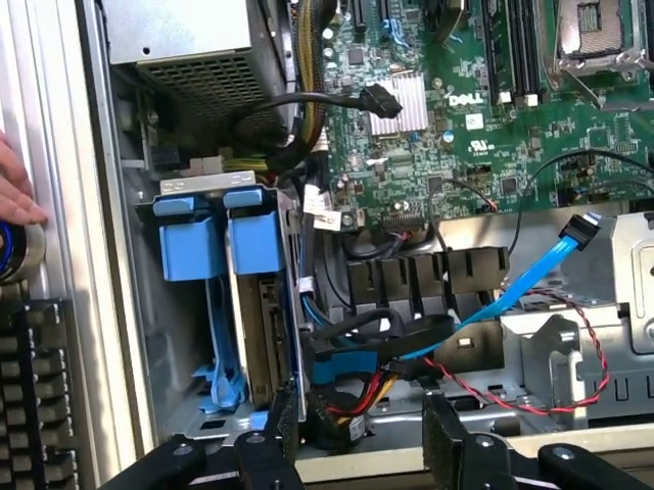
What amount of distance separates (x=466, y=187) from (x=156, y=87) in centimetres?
23.2

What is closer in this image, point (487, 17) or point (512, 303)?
point (512, 303)

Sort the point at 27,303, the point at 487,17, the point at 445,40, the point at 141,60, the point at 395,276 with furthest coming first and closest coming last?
the point at 27,303, the point at 487,17, the point at 445,40, the point at 395,276, the point at 141,60

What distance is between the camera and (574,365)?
179 mm

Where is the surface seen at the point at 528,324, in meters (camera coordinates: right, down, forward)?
(0.124, 0.046, 0.245)

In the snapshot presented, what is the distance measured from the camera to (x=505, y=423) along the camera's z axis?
184mm

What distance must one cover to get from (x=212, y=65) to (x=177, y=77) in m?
0.02

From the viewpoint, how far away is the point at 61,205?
34.8 centimetres

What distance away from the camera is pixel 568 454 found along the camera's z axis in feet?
0.30

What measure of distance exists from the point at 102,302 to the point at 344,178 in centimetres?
23.8

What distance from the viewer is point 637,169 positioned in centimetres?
31.7

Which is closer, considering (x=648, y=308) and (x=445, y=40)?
(x=648, y=308)

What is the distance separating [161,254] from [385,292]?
0.430ft

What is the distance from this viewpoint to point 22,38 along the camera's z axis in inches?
13.45

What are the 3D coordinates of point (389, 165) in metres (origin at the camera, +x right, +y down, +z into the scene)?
(0.051, -0.067, 0.320)

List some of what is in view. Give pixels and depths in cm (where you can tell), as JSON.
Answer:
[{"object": "disk", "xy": [255, 245], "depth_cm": 18.7}, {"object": "slot box", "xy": [204, 186], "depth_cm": 18.5}, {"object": "blue cable", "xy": [530, 270]}]

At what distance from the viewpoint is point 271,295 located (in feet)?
0.63

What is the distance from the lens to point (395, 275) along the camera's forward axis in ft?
0.82
